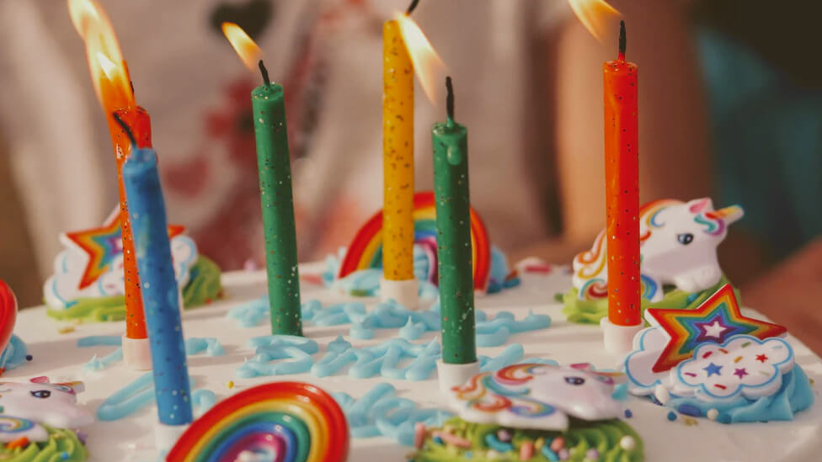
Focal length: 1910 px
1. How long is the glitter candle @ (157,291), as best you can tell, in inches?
approx. 2.6 in
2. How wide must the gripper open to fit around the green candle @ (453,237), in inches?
approx. 0.3 in
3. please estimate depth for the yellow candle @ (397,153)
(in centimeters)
approx. 48.0 cm
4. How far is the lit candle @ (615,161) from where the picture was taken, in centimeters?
approx. 43.6 cm
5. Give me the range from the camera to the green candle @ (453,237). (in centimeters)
approx. 40.7 cm
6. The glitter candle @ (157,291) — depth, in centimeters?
approx. 38.6 cm
